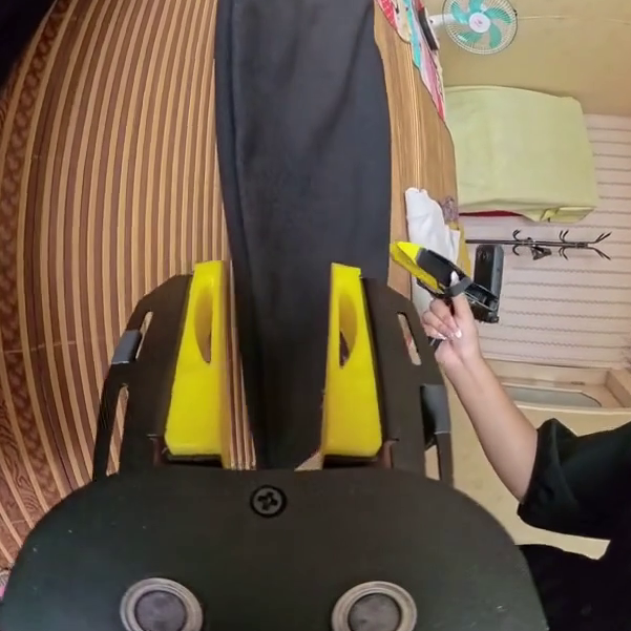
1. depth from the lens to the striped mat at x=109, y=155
That's 125 mm.
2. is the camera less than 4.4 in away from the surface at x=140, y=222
No
